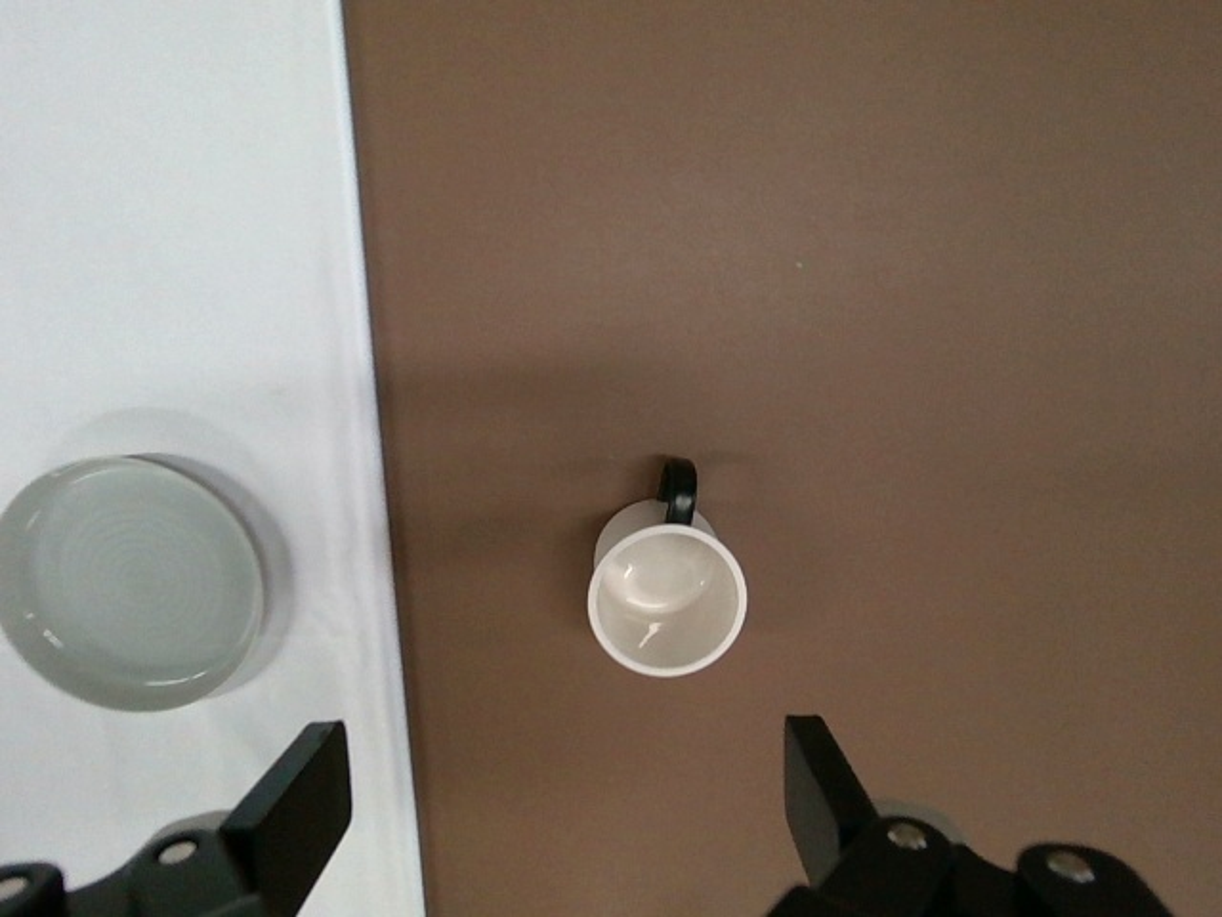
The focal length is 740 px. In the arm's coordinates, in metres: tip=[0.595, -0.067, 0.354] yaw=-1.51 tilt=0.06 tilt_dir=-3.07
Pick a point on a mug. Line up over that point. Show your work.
Mug: at (667, 600)
Going straight down, the gripper lands at: (594, 458)
Gap right in the picture ≈ 0.051 m
Gap up in the picture ≈ -0.103 m
Picture right, in the arm's axes = (cos(yaw), sin(yaw)) = (cos(-1.51), sin(-1.51)) = (0.061, -0.998)
Picture up, in the arm's axes = (-sin(yaw), cos(yaw)) = (0.998, 0.061)
Move = gap right × picture right + gap up × picture up = 0.051 × (0.061, -0.998) + (-0.103) × (0.998, 0.061) = (-0.100, -0.057) m
New position = tip + move = (0.595, -0.067) + (-0.100, -0.057) = (0.495, -0.124) m
Distance to move = √((-0.100)² + (-0.057)²) = 0.115 m
Lined up before the move (within 0.02 m)? 0.115 ≥ 0.02, so no
